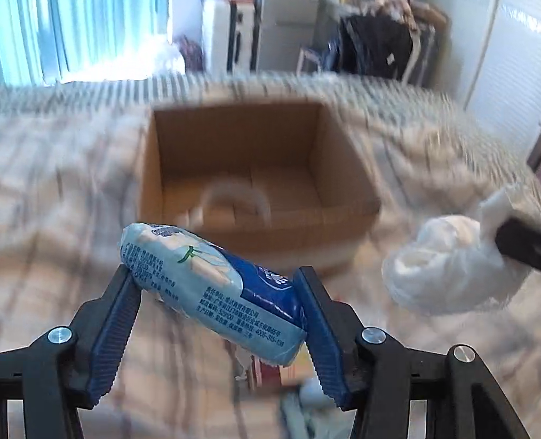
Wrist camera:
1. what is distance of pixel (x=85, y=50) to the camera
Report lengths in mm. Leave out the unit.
1887
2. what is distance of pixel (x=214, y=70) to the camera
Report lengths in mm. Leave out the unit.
1918
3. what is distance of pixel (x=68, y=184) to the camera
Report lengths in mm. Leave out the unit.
327
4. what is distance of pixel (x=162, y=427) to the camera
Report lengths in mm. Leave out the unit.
191
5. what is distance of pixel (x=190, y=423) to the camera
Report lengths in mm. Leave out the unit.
215
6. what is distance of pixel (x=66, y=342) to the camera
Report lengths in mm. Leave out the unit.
67
